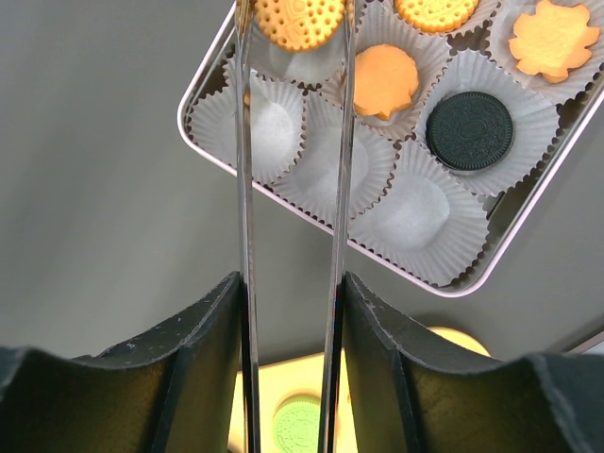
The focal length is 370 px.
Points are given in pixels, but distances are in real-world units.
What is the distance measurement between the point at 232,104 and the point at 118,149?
9.9cm

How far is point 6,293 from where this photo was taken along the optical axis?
276 millimetres

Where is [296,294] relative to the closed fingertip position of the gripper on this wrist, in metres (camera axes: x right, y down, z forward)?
(0.000, 0.023, 0.099)

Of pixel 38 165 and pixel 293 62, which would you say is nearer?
pixel 293 62

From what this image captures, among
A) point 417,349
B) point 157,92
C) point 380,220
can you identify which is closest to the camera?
point 417,349

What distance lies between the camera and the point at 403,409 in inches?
2.46

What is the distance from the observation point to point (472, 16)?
0.694 feet

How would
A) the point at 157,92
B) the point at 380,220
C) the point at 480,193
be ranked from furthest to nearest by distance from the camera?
the point at 157,92 → the point at 380,220 → the point at 480,193

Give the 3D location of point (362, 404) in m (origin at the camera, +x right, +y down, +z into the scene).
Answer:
(0.016, 0.047, 0.098)

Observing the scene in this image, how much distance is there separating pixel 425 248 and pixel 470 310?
0.172 ft

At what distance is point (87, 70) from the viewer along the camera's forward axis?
0.861 ft

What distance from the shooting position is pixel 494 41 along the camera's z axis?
0.209 m

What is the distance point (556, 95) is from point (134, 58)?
26.8 centimetres

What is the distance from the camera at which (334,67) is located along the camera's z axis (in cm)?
21.0

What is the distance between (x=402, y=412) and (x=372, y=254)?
132 millimetres

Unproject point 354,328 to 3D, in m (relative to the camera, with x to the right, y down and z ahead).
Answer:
(0.016, 0.030, 0.112)

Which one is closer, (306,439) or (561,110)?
(561,110)

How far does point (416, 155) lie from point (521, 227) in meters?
0.088

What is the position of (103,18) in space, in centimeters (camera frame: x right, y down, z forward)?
(-14.1, -15.0, 26.0)

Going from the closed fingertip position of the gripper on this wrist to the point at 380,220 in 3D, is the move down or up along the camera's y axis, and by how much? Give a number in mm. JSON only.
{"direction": "up", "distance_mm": 26}

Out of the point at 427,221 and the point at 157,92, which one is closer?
the point at 427,221

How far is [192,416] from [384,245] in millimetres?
167

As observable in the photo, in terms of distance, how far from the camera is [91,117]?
0.263 m

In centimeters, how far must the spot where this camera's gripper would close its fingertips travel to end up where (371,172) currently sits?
9.4

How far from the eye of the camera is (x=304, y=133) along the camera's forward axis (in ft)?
0.694

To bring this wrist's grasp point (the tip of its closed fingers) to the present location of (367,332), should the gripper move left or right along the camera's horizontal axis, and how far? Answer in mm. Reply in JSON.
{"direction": "right", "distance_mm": 20}

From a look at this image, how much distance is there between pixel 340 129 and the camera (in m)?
0.224
